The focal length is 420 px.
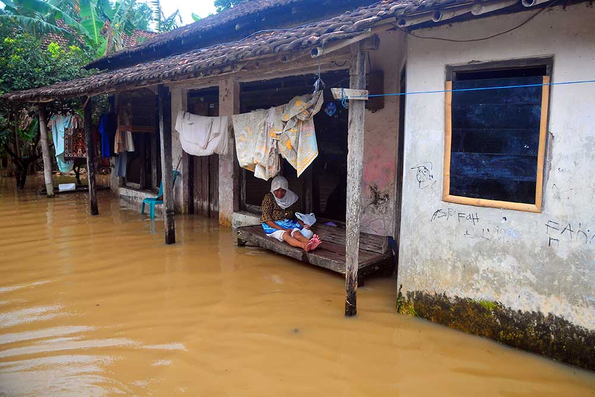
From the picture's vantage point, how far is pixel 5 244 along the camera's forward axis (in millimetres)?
7391

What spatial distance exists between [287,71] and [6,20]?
38.8 feet

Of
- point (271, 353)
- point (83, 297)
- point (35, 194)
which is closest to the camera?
point (271, 353)

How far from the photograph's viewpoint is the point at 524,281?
150 inches

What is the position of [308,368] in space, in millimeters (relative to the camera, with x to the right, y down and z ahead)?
(94, 1457, 3639)

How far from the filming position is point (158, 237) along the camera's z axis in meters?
8.01

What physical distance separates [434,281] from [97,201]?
10.4m

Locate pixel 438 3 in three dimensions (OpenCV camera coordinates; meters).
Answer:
(1.15, -1.59, 3.48)

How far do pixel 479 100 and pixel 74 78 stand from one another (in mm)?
12602

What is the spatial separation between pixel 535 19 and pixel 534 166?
125 centimetres

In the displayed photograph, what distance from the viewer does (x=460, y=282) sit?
4195mm

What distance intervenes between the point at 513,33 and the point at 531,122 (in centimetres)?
80

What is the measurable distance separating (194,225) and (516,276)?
6.69 m

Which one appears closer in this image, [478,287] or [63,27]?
[478,287]

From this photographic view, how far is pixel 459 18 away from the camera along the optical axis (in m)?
3.97

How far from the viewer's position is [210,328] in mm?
4367

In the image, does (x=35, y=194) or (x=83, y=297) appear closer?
(x=83, y=297)

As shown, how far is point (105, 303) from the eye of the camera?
4.95 metres

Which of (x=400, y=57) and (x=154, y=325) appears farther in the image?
(x=400, y=57)

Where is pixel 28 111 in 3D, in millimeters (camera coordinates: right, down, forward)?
(-8887, -2893, 14055)

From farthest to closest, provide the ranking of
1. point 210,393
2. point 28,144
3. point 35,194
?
point 28,144 → point 35,194 → point 210,393

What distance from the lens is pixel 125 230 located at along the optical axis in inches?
336

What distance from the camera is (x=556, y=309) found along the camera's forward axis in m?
3.68
